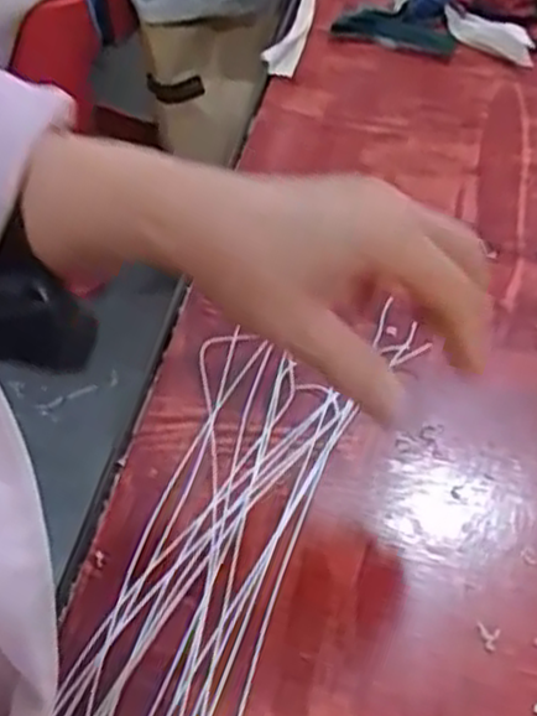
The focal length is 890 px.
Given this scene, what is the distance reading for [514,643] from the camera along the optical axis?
382mm

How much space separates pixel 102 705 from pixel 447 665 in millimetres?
145

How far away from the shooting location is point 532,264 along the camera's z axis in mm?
598

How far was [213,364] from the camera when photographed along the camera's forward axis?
502 millimetres

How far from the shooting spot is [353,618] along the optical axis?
38.6cm

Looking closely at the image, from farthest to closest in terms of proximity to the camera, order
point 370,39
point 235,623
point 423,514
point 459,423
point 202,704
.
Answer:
point 370,39, point 459,423, point 423,514, point 235,623, point 202,704

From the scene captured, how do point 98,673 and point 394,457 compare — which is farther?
point 394,457

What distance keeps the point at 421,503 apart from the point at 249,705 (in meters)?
0.138

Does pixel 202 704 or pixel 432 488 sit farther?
pixel 432 488

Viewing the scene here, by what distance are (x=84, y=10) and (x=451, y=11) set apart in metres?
0.747

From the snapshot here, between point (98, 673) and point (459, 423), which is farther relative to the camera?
point (459, 423)

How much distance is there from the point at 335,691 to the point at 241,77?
47.51 inches

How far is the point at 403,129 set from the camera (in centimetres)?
71.6

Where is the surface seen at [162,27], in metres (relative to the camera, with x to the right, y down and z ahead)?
(-0.161, -0.494, 1.379)

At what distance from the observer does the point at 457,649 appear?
1.241ft

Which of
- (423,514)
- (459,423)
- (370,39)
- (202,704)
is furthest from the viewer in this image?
(370,39)

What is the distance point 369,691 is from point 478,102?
0.541 m

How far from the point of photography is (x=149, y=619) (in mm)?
377

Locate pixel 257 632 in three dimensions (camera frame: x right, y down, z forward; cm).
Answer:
(-0.4, 11.9, 38.0)

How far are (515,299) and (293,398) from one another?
0.179 meters

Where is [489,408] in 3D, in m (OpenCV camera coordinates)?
(0.120, 0.028, 0.496)

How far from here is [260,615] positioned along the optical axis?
0.384 m

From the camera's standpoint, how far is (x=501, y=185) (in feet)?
2.225
